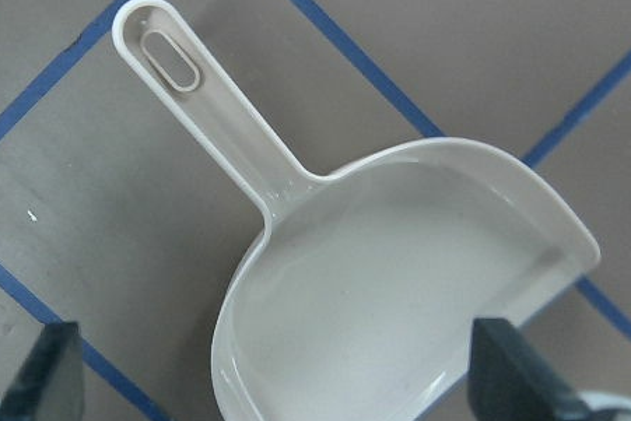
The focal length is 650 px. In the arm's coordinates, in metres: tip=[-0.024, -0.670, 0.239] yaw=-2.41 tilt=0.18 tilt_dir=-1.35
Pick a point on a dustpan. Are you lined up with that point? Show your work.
Dustpan: pixel (385, 309)
Going straight down, the gripper lands at: (222, 212)
Gap right in the image ≈ 0.095 m
Gap up in the image ≈ -0.060 m
Image right, in the arm's axes = (cos(yaw), sin(yaw)) = (cos(-2.41), sin(-2.41)) = (-0.744, -0.668)
Image up, in the arm's axes = (-sin(yaw), cos(yaw)) = (0.668, -0.744)
Move = gap right * image right + gap up * image up = 0.095 * (-0.744, -0.668) + (-0.060) * (0.668, -0.744) = (-0.111, -0.019) m
New position = tip + move = (-0.024, -0.670) + (-0.111, -0.019) = (-0.135, -0.689) m
Distance to move = sqrt((-0.111)^2 + (-0.019)^2) = 0.113 m
Lined up (within 0.02 m)? 0.113 >= 0.02, so no
